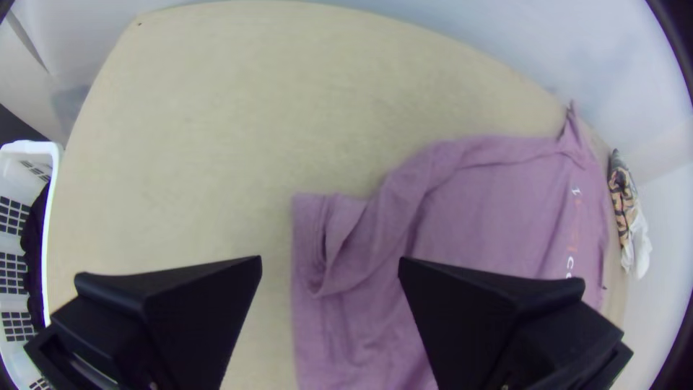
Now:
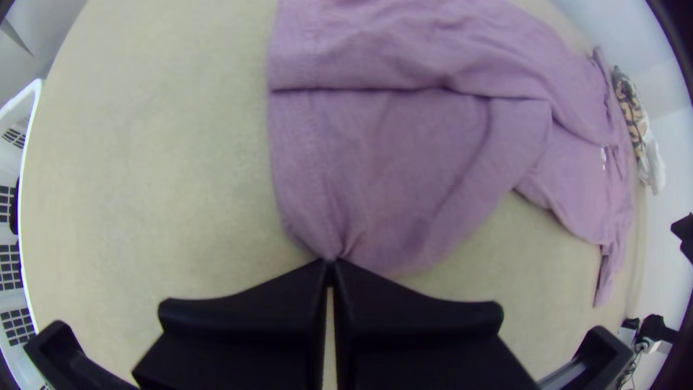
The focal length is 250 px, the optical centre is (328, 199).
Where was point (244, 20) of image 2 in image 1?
[232, 188]
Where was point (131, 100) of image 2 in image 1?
[145, 239]
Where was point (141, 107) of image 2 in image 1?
[155, 250]
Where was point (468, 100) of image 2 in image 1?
hidden
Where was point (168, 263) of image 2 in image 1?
hidden
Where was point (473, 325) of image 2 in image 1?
on the gripper
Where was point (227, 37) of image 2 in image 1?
[218, 205]
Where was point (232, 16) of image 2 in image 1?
[222, 180]
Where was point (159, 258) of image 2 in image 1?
hidden
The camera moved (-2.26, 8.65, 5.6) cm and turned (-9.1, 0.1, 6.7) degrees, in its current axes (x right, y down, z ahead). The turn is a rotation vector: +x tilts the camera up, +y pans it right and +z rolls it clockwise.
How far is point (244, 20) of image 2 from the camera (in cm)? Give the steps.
Same point in image 1: (232, 188)
Lens distortion: too large to triangulate
Depth by eye ≈ 12.2 cm
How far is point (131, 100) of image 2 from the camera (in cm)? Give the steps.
Same point in image 1: (145, 239)
Lens distortion: too large to triangulate
Depth by eye ≈ 11.0 cm
